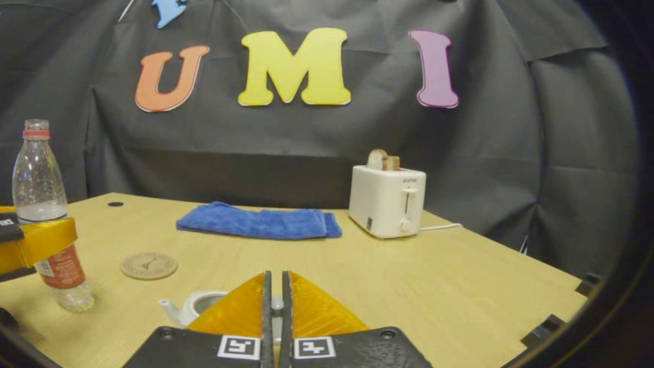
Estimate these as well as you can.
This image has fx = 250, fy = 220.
> Say the depth of the round coaster at (149, 265). Report lengths in inches.
10.8
> which is deeper the wooden counter at (398, 281) or the white toaster at (387, 200)
white toaster
> Please report the distance between the lens and the folded blue towel at (257, 222). Report lengths in inches.
21.0
> What distance separates the folded blue towel at (257, 222) from the white toaster at (387, 200) (inches)?
11.6
> At what distance from the camera does the spot at pixel (307, 215) appear (inches)?
23.3
> Which of the spot at pixel (247, 322) and the spot at pixel (409, 203) is the camera farther from?
spot at pixel (409, 203)
